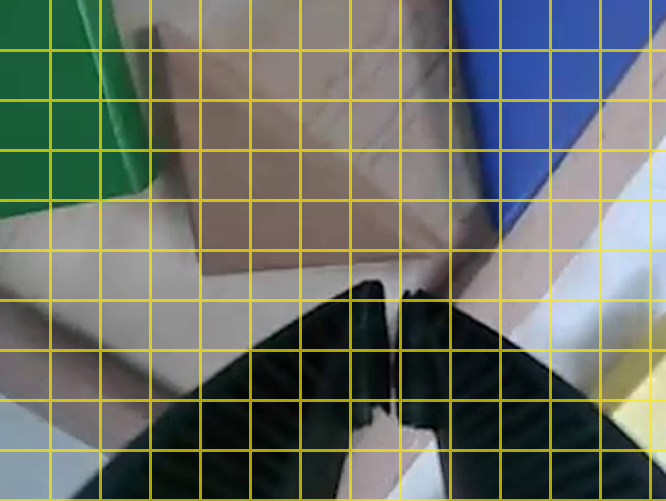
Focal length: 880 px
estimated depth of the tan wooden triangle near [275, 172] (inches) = 5
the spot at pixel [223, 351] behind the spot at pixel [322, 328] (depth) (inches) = 1
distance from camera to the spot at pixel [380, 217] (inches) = 5
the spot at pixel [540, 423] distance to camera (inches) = 4
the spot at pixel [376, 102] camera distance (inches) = 5
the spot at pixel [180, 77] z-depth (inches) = 5
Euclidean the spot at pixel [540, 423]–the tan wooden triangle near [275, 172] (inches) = 2
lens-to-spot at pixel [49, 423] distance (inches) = 6
